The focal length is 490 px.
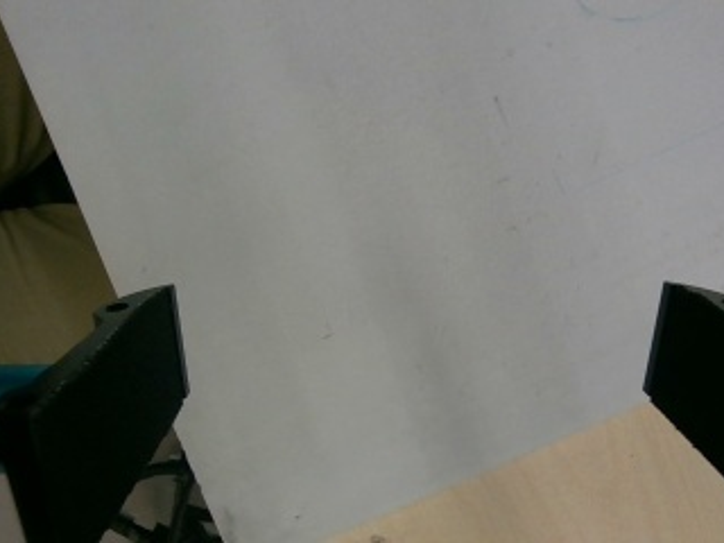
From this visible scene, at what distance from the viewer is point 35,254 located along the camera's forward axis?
40.5 cm

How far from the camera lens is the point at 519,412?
27.3 centimetres

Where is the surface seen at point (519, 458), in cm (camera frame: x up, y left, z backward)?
(-10.4, -8.8, -27.3)

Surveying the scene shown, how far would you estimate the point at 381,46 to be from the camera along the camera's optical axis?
274mm

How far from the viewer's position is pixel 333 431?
0.899 ft

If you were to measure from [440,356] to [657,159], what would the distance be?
0.163 metres

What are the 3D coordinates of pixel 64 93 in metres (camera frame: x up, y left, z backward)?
(0.101, 0.169, -0.276)

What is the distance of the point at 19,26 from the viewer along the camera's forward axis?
27.8 centimetres

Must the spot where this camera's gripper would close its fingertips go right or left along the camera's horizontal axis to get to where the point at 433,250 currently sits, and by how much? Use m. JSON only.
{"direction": "right", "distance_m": 0.031}

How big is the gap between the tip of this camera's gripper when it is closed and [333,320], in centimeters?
16.4

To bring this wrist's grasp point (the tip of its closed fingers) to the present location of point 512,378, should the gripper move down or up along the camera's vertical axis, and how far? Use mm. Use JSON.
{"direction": "down", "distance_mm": 51}

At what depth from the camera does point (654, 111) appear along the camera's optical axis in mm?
271

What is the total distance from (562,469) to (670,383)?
210 millimetres

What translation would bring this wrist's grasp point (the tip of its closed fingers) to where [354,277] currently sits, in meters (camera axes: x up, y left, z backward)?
(0.005, 0.013, -0.161)

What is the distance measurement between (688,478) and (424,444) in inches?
5.92

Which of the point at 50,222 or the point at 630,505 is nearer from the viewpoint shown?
the point at 630,505

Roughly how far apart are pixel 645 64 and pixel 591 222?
3.67 inches

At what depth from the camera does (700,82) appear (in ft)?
0.889

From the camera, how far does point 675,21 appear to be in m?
0.271

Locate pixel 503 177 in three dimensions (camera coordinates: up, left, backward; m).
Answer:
(0.052, -0.078, -0.272)

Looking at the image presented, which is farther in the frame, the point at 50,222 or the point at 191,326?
the point at 50,222

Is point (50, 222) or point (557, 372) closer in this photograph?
point (557, 372)

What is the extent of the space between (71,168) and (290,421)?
190 millimetres

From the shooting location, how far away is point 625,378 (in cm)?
27.2

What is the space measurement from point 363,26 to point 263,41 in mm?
57
